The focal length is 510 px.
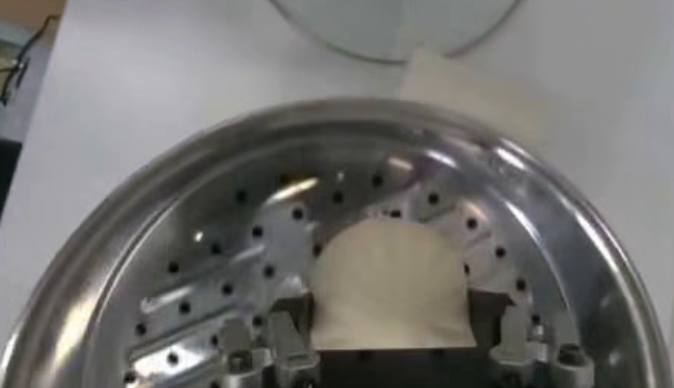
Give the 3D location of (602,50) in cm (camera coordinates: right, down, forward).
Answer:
(25.7, -13.9, 46.9)

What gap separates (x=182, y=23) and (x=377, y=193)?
0.274 meters

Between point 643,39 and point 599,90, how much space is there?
0.233 ft

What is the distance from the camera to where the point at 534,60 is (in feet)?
1.524

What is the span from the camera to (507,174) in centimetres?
26.5

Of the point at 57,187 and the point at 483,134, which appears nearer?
the point at 483,134

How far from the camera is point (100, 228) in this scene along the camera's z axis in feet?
0.853

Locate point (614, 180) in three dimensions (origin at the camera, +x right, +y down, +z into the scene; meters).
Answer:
(0.265, -0.012, 0.461)

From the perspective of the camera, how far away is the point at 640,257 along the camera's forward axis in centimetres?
45.5

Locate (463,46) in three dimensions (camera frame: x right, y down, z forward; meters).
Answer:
(0.118, -0.136, 0.461)

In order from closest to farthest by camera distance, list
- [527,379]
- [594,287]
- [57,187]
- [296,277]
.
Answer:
1. [527,379]
2. [594,287]
3. [296,277]
4. [57,187]

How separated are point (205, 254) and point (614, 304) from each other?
0.222 m

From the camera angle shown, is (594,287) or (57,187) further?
(57,187)

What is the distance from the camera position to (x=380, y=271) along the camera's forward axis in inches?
8.98

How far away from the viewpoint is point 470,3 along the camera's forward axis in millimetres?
462

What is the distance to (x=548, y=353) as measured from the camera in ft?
0.518

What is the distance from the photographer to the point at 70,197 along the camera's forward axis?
437 millimetres

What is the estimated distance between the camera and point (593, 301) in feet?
0.840

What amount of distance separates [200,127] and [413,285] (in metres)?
0.286

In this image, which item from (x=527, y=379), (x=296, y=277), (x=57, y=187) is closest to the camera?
(x=527, y=379)

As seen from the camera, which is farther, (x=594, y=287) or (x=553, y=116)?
(x=553, y=116)

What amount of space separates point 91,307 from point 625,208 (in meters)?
0.444

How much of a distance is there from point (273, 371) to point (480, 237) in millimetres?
159
